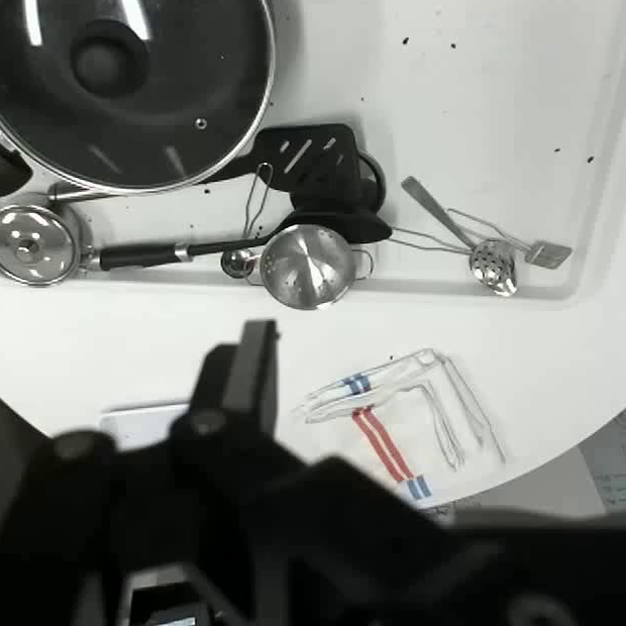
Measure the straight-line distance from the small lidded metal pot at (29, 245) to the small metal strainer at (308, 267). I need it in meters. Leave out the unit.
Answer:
0.283
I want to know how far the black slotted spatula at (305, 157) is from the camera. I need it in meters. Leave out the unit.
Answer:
0.699
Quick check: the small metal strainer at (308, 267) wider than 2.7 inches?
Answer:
Yes
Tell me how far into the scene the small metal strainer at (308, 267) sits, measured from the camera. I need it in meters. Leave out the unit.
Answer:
0.730
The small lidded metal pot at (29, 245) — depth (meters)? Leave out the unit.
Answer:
0.748
